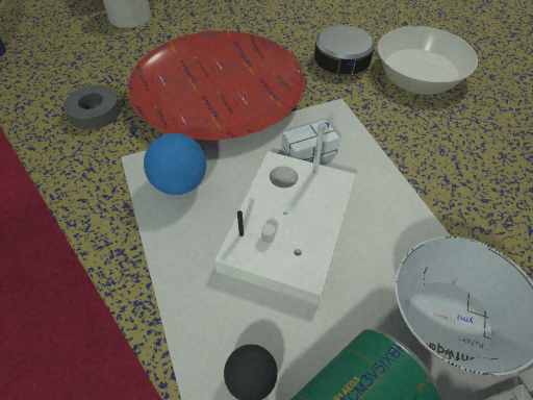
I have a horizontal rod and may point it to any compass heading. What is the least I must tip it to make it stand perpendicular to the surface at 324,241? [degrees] 90
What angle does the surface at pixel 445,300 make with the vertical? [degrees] 90
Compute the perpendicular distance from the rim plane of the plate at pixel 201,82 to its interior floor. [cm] 1.9
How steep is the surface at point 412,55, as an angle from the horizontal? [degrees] 0
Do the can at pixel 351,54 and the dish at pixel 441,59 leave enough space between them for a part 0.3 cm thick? Yes.
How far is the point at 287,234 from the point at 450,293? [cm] 16.2
